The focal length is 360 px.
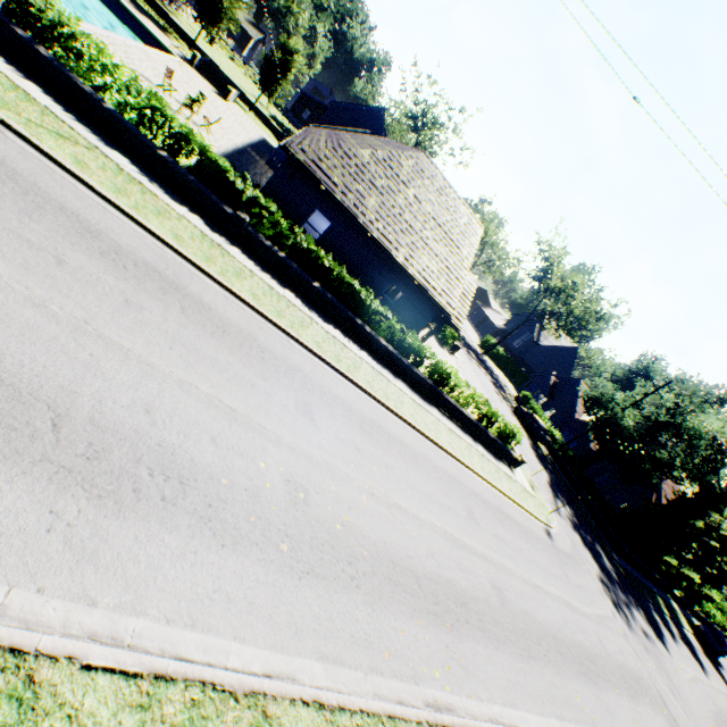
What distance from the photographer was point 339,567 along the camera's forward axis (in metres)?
7.18

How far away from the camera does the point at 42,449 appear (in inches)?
187

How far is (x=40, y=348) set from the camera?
5.58m

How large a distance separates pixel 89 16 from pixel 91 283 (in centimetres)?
3289

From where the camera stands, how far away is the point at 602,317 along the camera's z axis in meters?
49.6

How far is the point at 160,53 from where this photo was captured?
2398 cm

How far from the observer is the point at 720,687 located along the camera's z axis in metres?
26.4

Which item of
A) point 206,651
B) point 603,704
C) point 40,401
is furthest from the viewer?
point 603,704

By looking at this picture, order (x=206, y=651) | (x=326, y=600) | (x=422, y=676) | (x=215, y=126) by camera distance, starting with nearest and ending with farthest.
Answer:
(x=206, y=651), (x=326, y=600), (x=422, y=676), (x=215, y=126)

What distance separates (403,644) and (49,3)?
18453mm

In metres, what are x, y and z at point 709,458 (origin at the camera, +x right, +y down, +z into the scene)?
(30.02, 8.23, 31.55)

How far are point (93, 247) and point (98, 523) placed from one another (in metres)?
6.07

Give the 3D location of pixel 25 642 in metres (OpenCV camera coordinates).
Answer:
(-3.28, 2.70, 3.53)

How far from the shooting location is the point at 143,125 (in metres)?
11.7

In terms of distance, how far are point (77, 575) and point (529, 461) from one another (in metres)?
29.0

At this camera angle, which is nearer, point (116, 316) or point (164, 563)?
point (164, 563)

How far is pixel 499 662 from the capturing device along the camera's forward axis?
355 inches

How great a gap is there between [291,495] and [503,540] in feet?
34.7

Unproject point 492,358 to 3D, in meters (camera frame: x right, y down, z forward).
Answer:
(20.12, -0.80, 56.72)

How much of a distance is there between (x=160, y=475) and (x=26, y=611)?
7.00ft

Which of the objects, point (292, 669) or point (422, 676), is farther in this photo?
point (422, 676)

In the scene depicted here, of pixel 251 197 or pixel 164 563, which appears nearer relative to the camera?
pixel 164 563

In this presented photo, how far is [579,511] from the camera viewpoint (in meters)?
29.6
